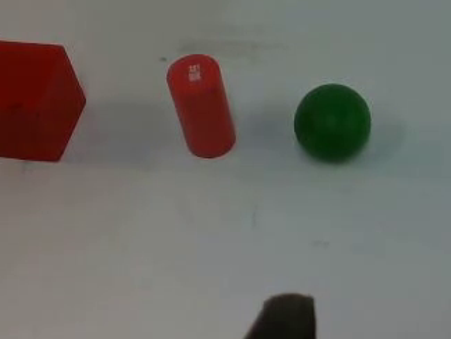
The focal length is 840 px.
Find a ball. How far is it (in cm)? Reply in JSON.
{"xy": [332, 118], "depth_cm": 46.0}
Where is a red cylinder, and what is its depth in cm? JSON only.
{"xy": [193, 77], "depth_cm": 44.8}
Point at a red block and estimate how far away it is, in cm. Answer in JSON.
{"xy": [14, 102], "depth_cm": 45.5}
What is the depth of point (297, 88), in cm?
52.2
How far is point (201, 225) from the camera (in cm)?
45.7
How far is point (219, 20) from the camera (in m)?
0.563
